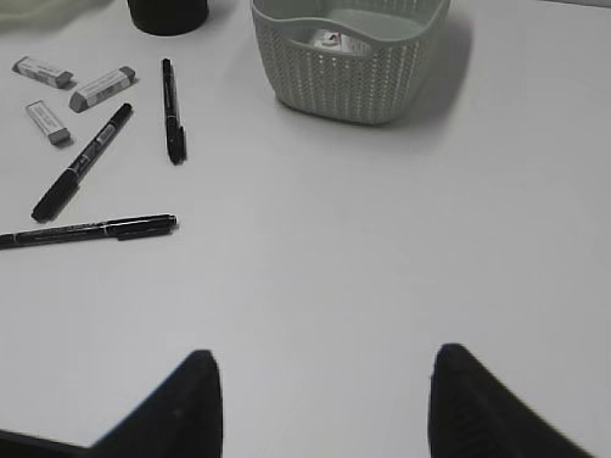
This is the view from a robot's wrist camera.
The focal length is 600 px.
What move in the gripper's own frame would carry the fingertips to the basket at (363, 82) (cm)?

About 3.4 cm to the right, 1.3 cm up and 38.9 cm forward.

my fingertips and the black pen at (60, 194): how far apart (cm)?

roughly 39.7 cm

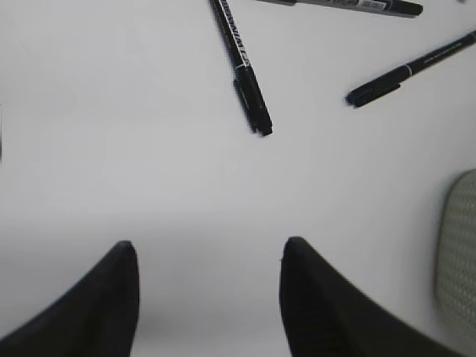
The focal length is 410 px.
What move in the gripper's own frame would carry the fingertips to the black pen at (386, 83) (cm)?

About 12.7 cm to the right, 1.7 cm up and 19.6 cm forward.

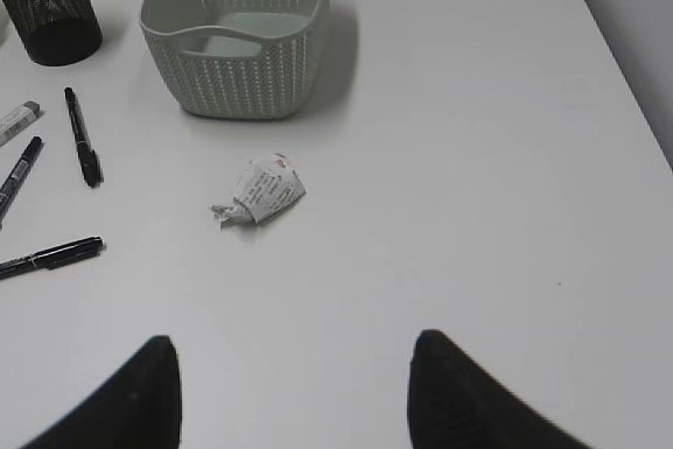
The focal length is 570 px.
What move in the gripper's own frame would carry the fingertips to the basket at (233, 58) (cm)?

About 4.2 cm to the left, 2.9 cm up and 38.0 cm forward.

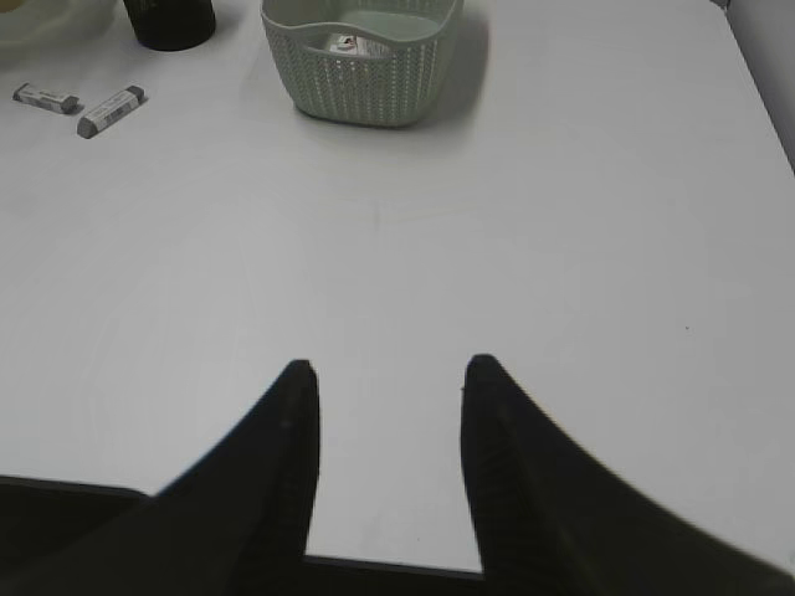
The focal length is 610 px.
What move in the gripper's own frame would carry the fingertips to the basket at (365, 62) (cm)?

About 1.4 cm to the left, 2.9 cm up and 37.8 cm forward.

